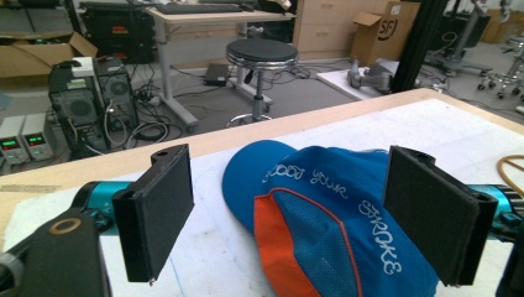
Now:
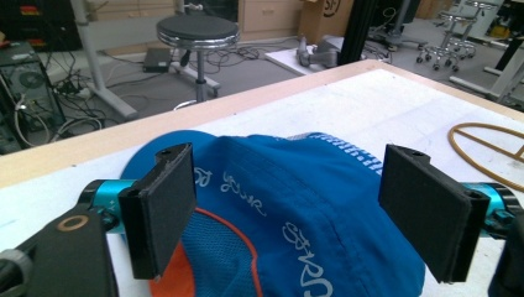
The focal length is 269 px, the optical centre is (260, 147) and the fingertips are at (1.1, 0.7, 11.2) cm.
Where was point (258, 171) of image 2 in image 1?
[344, 169]
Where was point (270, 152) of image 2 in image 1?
[351, 158]
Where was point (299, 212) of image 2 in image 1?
[373, 194]
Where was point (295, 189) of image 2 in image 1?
[370, 181]
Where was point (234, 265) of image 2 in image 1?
[324, 227]
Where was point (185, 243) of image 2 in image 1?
[286, 215]
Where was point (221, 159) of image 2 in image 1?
[314, 160]
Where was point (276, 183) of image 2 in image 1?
[357, 177]
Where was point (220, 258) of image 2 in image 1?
[313, 222]
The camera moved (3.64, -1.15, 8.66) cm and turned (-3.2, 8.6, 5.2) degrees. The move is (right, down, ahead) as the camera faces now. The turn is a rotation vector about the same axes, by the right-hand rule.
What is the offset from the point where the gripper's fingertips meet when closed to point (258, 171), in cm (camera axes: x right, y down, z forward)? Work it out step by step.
Same point in image 1: (344, 169)
Lens distortion: small
With the camera's turn undone = (344, 169) rotated by (3.2, -8.6, -5.2) degrees = (302, 148)
Shift in x = 302 - 258 = 44 px
Pixels from centre = 302 - 260 = 42 px
Depth = (focal length * move right - pixels from centre * move ahead) / shift = (269 * 3.64 - 42 * 8.66) / 44 = (979.16 - 363.72) / 44 = 615.44 / 44 = 14.0 cm
Right of the camera = (x - centre x) * depth / focal length = (258 - 260) * 14.0 / 269 = -0.1 cm
Down from the camera = (y - centre y) * depth / focal length = (171 - 147) * 14.0 / 269 = 1.2 cm
From the fingertips = (right, down, depth) - fingertips = (-0.1, 1.2, 14.0) - (1.1, 0.7, 11.2) = (-1.2, 0.5, 2.8) cm
Between the fingers? no
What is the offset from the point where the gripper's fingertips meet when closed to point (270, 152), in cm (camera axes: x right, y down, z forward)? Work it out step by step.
Same point in image 1: (351, 158)
Lens distortion: small
With the camera's turn undone = (351, 158) rotated by (3.2, -8.6, -5.2) degrees = (308, 137)
Shift in x = 308 - 270 = 38 px
Pixels from centre = 308 - 260 = 48 px
Depth = (focal length * move right - pixels from centre * move ahead) / shift = (269 * 3.64 - 48 * 8.66) / 38 = (979.16 - 415.68) / 38 = 563.48 / 38 = 14.8 cm
Right of the camera = (x - centre x) * depth / focal length = (270 - 260) * 14.8 / 269 = 0.6 cm
Down from the camera = (y - centre y) * depth / focal length = (152 - 147) * 14.8 / 269 = 0.3 cm
From the fingertips = (right, down, depth) - fingertips = (0.6, 0.3, 14.8) - (1.1, 0.7, 11.2) = (-0.5, -0.4, 3.6) cm
Between the fingers? no
